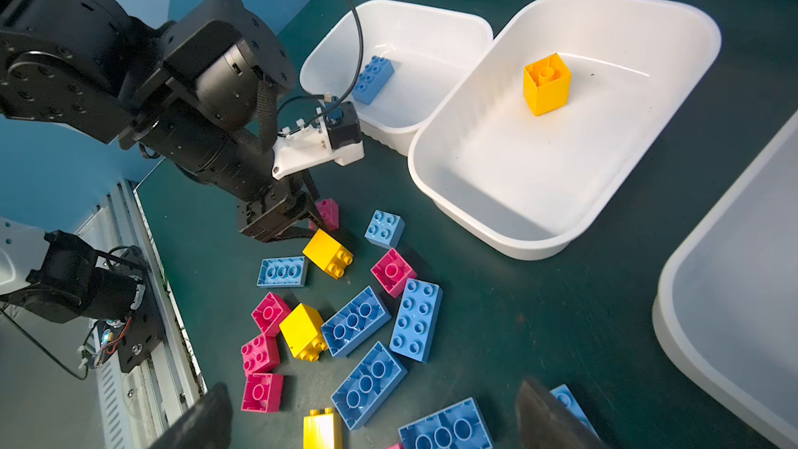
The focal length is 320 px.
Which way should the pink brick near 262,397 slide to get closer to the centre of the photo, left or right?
right
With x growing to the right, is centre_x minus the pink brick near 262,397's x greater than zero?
yes
